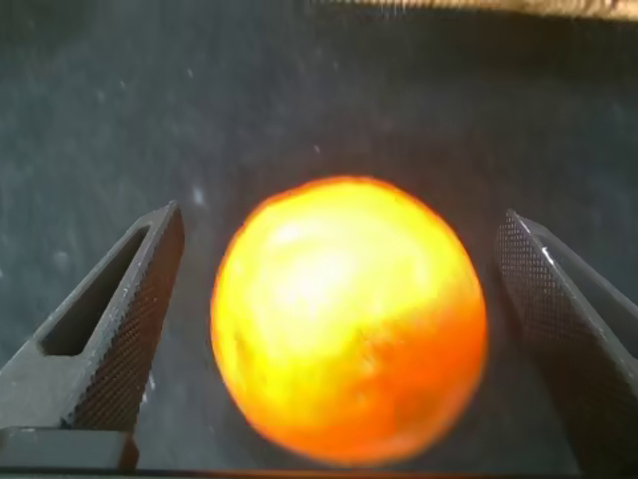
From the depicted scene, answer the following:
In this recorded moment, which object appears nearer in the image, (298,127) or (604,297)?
(604,297)

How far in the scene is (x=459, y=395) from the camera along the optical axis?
0.318 ft

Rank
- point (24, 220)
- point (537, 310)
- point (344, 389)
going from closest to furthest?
point (344, 389), point (537, 310), point (24, 220)

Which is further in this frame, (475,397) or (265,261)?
(475,397)

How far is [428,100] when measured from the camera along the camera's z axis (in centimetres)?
15.7

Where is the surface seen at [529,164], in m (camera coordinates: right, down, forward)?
(0.077, -0.027, 0.159)

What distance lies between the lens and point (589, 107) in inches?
6.29

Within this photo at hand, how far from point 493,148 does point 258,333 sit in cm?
11.4

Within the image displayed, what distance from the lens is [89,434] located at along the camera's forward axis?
62 mm

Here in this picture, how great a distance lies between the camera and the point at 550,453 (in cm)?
16.3

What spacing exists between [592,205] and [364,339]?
0.12 meters

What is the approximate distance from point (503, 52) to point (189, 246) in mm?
133

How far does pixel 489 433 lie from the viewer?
6.36 inches

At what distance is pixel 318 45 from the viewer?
0.507 feet

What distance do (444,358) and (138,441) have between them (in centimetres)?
12.2

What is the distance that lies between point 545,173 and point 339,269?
109mm

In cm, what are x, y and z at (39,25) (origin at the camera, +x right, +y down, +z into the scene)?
(-9.9, -7.6, 14.9)

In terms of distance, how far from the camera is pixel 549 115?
0.522 ft

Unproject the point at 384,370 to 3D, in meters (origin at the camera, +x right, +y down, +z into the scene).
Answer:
(0.013, 0.027, 0.088)

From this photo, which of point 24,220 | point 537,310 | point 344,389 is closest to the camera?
point 344,389

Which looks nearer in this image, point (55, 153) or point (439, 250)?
point (439, 250)

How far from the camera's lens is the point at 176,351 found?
6.09 inches
